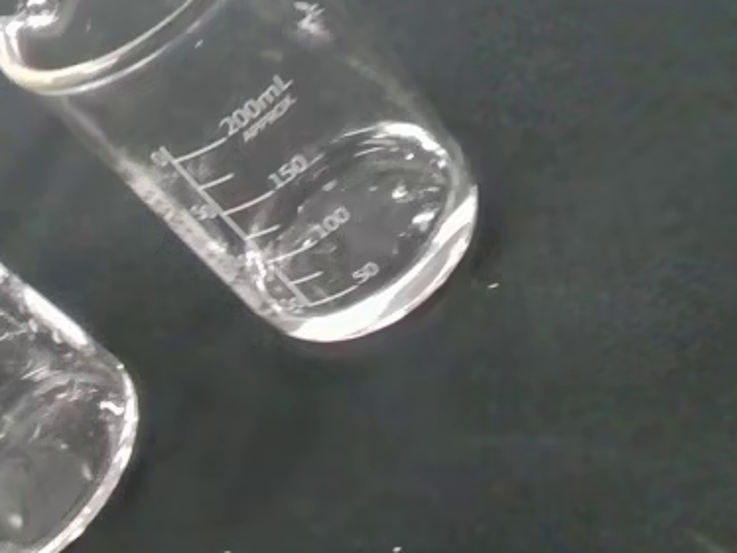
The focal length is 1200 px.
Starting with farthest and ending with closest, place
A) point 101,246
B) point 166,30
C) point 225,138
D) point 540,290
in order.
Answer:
point 101,246
point 540,290
point 225,138
point 166,30

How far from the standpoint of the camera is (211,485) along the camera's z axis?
0.278 m

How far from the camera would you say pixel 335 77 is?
241 millimetres

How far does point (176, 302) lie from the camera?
32.3 cm

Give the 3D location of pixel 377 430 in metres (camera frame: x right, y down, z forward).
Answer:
(0.002, 0.033, 0.263)

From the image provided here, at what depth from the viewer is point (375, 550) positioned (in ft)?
0.807

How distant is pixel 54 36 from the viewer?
25.3 centimetres

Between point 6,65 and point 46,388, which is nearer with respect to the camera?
point 6,65

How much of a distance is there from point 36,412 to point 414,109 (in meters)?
0.113

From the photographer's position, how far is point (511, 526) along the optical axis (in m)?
0.234

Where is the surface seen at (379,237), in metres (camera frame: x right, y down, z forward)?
(0.002, -0.009, 0.269)

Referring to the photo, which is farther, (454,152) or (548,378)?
(454,152)

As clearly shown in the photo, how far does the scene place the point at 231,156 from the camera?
0.797ft

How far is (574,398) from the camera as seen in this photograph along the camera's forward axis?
0.800ft

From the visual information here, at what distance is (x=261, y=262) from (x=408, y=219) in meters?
0.035

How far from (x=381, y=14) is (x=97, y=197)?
0.104 m

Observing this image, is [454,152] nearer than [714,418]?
No

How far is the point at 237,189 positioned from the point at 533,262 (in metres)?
0.069

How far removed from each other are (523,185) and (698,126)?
4.2 centimetres

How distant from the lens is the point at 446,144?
27.3 centimetres

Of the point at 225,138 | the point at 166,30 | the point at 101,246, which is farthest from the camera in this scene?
the point at 101,246

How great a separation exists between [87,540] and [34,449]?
2.5 centimetres

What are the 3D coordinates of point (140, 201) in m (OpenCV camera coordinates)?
(-0.068, -0.022, 0.358)
